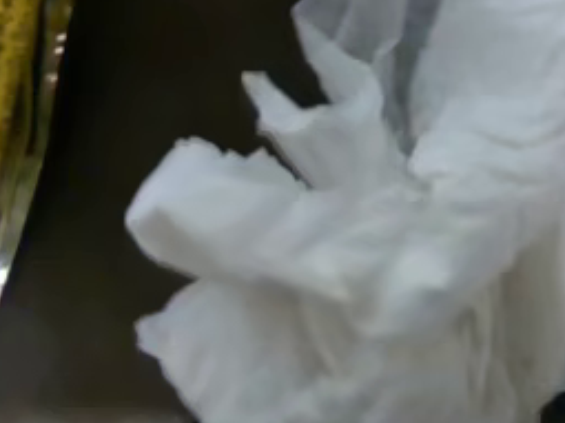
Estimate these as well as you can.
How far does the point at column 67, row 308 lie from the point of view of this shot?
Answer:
Roughly 10.7 centimeters from the viewpoint.
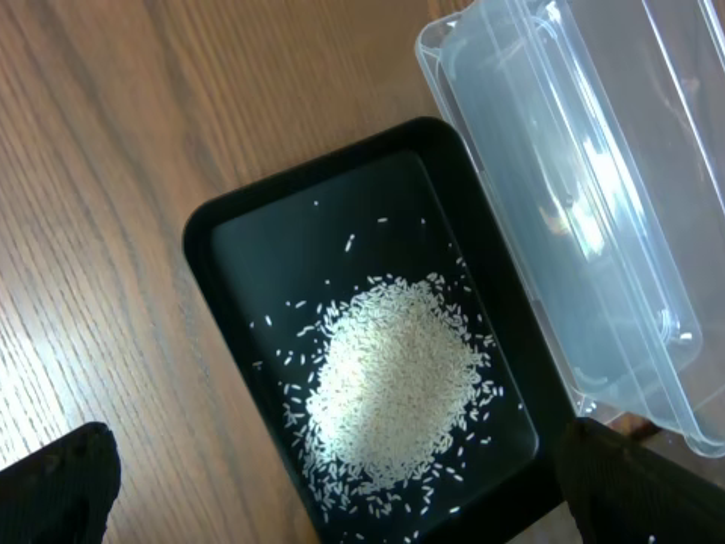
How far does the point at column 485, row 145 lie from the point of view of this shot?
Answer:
Roughly 34.4 centimeters from the viewpoint.
